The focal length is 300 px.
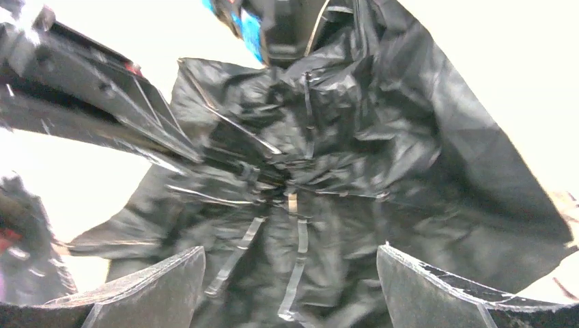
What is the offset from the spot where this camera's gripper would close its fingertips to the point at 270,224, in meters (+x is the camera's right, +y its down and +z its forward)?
(-0.030, 0.041, 0.260)

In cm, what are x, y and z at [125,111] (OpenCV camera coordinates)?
(-11.2, -3.8, 19.5)

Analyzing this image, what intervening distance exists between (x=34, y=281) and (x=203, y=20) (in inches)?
27.01

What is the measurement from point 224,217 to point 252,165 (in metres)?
0.08

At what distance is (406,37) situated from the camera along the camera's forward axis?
30.7 cm

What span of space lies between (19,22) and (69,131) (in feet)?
0.20

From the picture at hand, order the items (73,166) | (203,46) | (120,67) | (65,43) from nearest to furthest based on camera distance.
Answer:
(65,43), (120,67), (73,166), (203,46)

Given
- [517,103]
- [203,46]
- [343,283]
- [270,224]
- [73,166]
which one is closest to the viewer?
[343,283]

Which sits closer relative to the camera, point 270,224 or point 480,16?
point 270,224

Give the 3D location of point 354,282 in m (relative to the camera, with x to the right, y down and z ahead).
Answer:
(0.067, 0.127, 0.328)

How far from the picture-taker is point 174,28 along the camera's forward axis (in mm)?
779

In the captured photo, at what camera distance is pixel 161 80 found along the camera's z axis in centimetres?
69.3

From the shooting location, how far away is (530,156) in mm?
494

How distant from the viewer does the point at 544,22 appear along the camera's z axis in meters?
0.39

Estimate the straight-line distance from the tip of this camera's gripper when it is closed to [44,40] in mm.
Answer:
170

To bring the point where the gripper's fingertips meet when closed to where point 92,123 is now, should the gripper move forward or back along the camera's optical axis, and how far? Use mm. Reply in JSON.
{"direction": "forward", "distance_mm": 43}

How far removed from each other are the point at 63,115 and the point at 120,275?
369 mm

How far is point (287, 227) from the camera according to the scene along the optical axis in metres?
0.40

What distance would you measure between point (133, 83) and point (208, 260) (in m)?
0.26

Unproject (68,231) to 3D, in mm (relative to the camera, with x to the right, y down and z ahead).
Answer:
(-416, 116, 539)

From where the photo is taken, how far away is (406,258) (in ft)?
0.37

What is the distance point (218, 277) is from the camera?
0.36 meters

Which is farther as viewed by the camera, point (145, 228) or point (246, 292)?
point (145, 228)

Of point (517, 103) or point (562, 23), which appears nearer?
point (562, 23)

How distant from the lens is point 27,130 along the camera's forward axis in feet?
0.56

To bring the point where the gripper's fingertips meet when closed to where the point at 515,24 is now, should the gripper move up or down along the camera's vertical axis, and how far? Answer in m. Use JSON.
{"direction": "up", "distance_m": 0.241}

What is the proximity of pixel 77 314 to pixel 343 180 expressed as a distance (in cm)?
35.3
